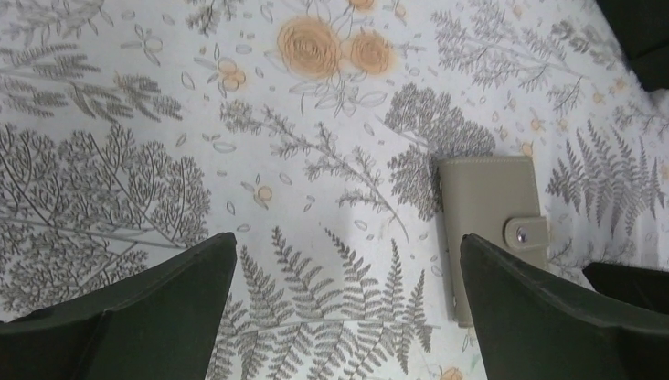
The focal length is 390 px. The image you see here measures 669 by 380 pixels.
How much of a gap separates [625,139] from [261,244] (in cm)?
33.7

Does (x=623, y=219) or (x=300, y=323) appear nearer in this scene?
(x=300, y=323)

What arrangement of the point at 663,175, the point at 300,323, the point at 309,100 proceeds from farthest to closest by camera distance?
the point at 663,175, the point at 309,100, the point at 300,323

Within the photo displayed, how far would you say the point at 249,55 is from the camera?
0.726 ft

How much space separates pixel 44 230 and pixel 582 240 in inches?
13.56

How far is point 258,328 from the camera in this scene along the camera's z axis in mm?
200

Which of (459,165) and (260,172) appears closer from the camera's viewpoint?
(260,172)

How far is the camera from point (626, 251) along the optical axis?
316 millimetres

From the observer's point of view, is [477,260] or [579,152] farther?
[579,152]

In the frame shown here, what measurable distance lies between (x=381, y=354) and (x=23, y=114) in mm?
211

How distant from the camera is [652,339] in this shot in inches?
2.10

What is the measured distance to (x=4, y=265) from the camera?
16.7cm

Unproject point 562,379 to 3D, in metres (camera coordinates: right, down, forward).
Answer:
(0.046, 0.039, 0.077)

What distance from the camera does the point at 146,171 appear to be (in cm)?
19.2

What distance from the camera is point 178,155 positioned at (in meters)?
0.199

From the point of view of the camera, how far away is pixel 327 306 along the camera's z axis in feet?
0.703

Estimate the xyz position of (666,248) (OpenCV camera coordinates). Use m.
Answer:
(0.302, 0.053, 0.337)

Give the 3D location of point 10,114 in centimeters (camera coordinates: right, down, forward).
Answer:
(-14.0, -3.3, 17.7)

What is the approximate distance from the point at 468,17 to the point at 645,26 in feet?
0.598

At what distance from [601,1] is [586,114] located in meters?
0.119

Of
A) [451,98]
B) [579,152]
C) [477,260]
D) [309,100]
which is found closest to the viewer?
[477,260]

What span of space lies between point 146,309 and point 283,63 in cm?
17.2

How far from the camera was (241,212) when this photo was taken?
0.206 metres
